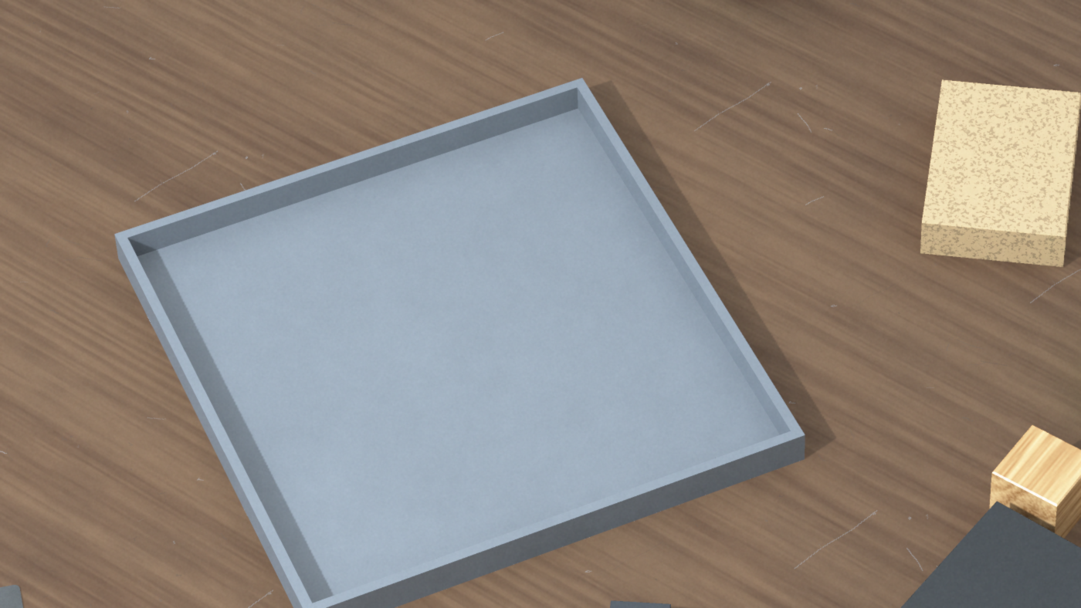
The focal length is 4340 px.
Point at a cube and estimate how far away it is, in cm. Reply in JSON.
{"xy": [1041, 481], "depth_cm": 230.2}
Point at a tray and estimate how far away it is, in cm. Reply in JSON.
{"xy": [455, 352], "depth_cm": 242.5}
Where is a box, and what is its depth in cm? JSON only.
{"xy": [1001, 173], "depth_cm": 246.8}
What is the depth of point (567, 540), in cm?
233.3
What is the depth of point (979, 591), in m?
2.265
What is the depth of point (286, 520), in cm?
234.9
